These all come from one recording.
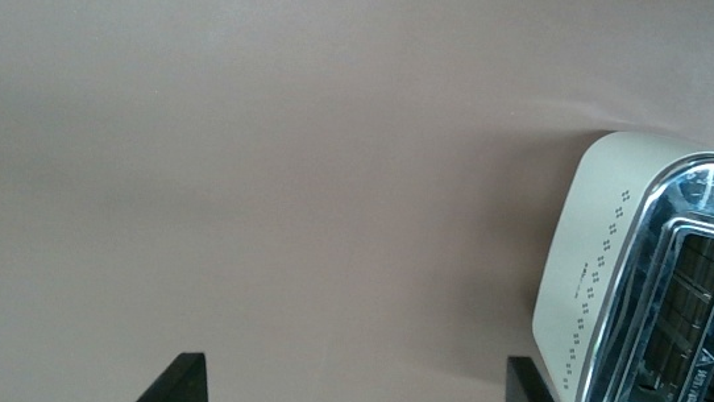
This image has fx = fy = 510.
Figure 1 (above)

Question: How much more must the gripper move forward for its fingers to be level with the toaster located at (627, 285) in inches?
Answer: 7 inches

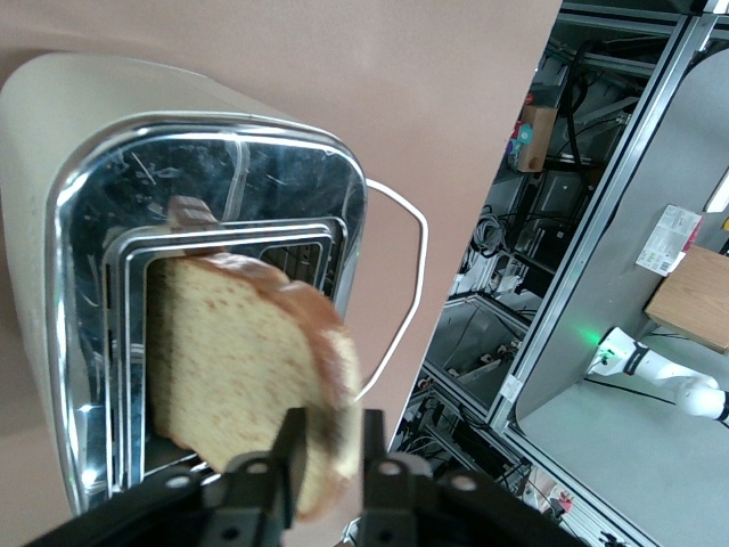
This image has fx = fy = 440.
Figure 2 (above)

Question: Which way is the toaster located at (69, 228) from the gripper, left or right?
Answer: left

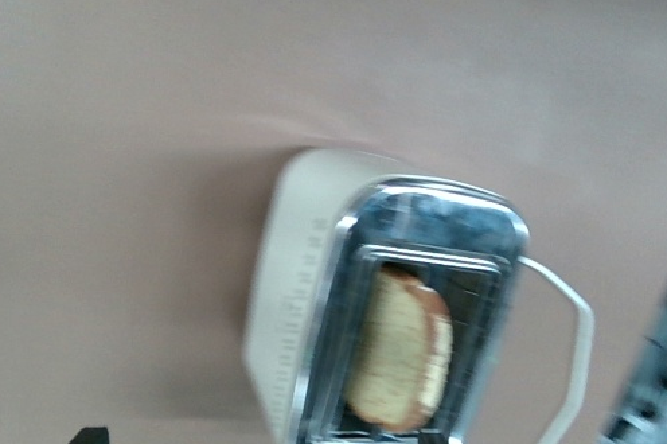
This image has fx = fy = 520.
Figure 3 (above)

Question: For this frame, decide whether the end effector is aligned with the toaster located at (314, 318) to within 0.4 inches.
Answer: nope

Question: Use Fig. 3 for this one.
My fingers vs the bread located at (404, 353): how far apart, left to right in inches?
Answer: right 3 inches

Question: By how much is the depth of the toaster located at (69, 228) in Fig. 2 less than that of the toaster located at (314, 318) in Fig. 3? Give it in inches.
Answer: 8 inches

